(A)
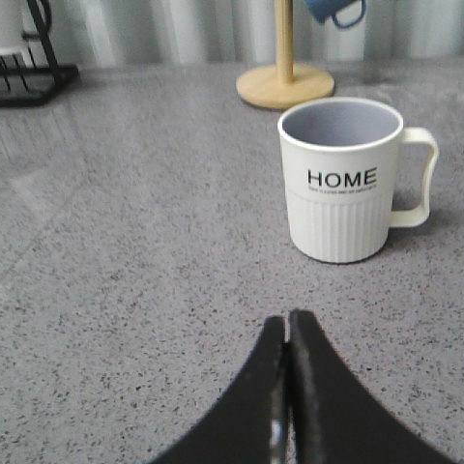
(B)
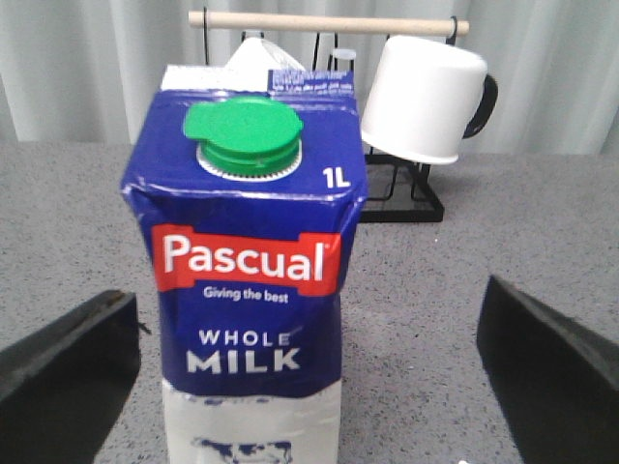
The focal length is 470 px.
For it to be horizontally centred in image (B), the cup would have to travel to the left.
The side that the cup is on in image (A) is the right.
